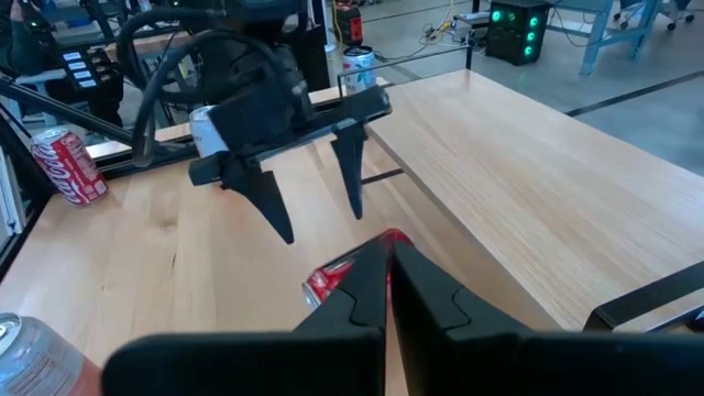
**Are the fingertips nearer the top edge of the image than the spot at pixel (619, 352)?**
Yes.

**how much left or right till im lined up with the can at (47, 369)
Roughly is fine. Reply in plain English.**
About 0.24m left, I think.

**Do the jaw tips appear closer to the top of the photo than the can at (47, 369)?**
Yes.

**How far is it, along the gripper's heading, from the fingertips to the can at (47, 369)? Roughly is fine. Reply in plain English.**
0.11m.

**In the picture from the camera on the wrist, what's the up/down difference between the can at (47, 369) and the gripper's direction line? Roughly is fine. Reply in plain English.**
You need 0.17m down.

